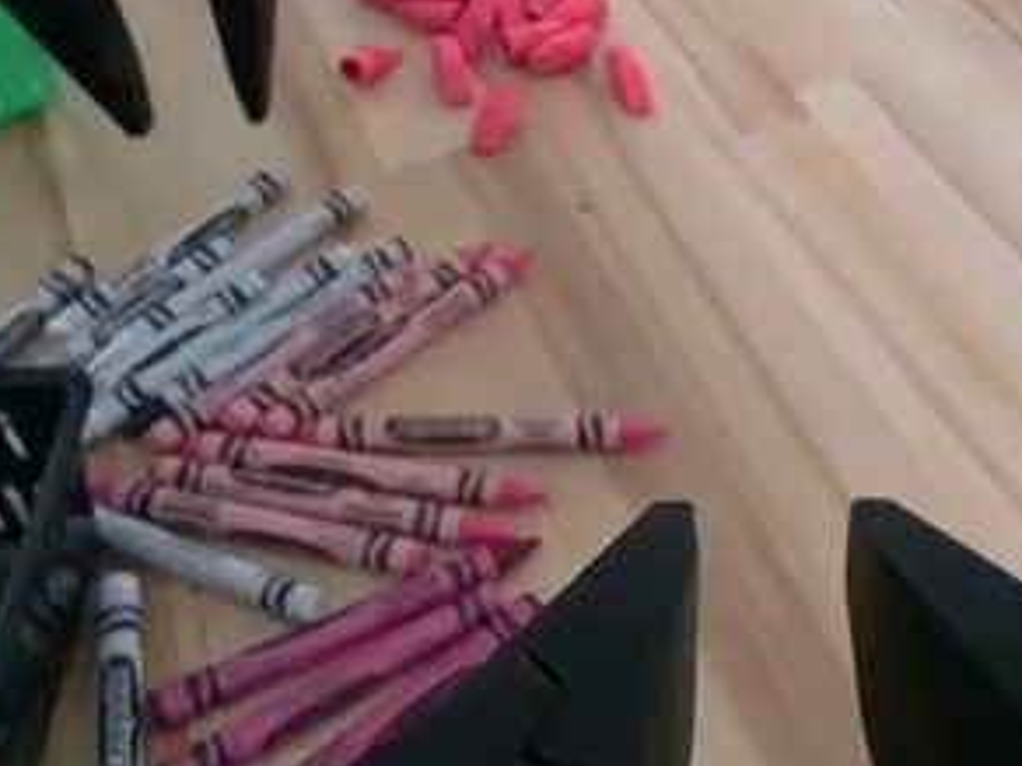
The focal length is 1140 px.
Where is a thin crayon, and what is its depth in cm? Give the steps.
Pixel: (274, 659)
Edges: (153, 712), (525, 549)
Size in pixels = √((525 - 153)² + (712 - 549)²) = 406 px
Real size ≈ 8.7 cm
Depth = focal length · real size / size in pixels = 1140 · 8.7 / 406 = 24.4 cm
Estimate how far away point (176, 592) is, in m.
0.264
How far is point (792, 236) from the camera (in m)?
0.346
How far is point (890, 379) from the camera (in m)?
0.313
